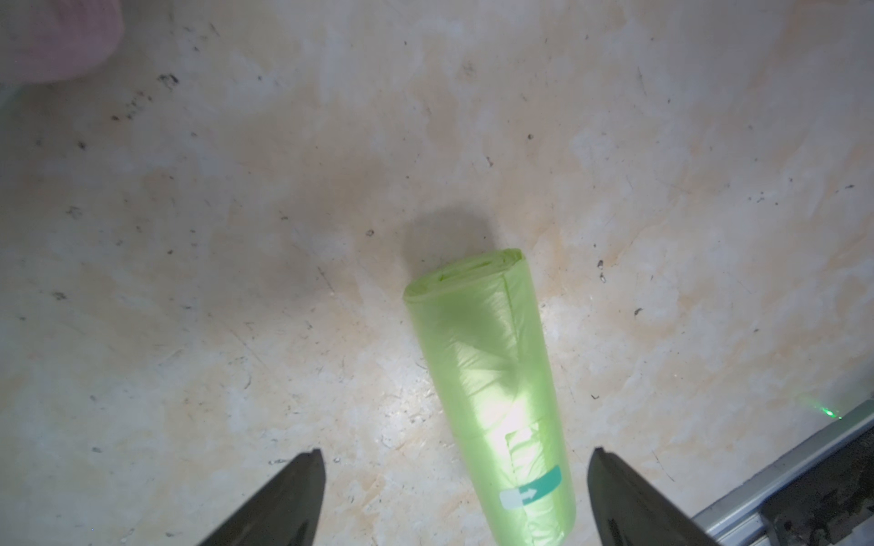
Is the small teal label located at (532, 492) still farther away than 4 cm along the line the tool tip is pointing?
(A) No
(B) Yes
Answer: A
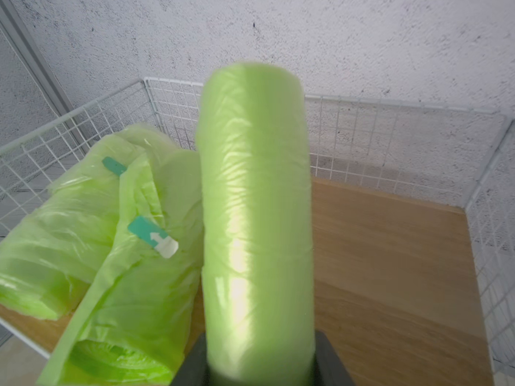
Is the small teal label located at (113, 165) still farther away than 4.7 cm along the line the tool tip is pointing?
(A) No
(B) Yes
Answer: B
